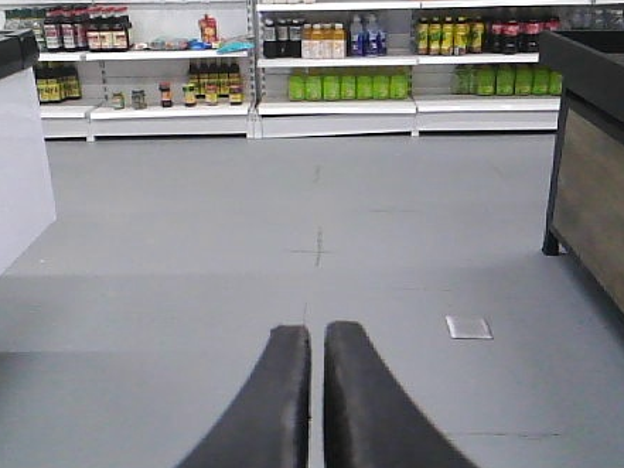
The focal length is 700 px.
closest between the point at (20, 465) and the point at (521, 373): The point at (20, 465).
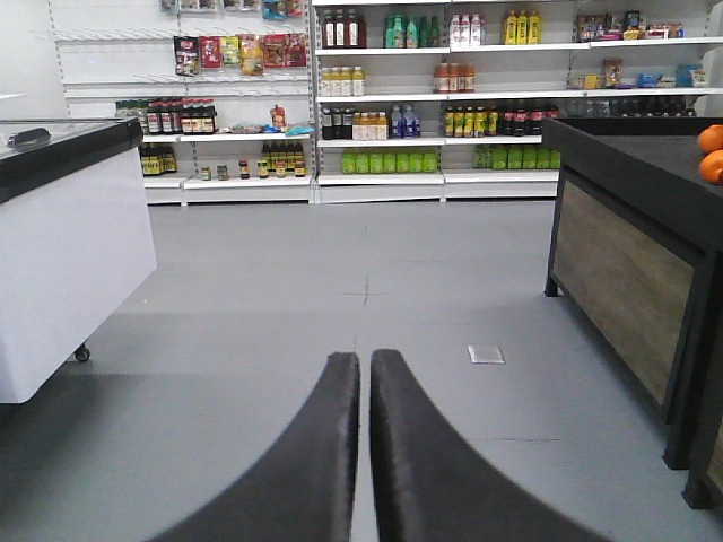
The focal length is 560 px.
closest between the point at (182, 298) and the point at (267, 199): The point at (182, 298).
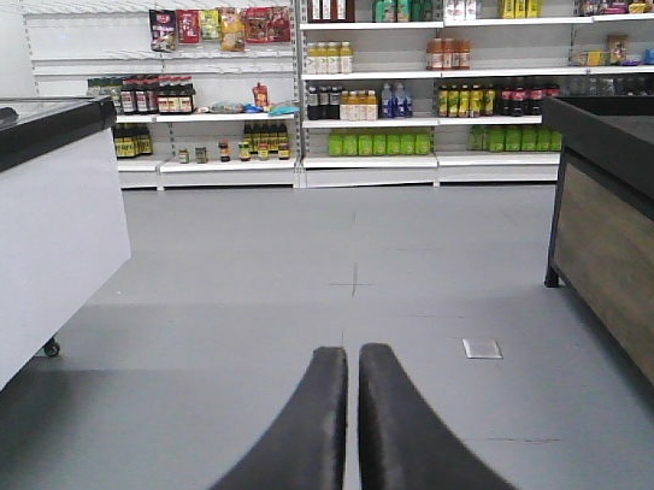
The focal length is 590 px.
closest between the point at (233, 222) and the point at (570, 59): The point at (233, 222).
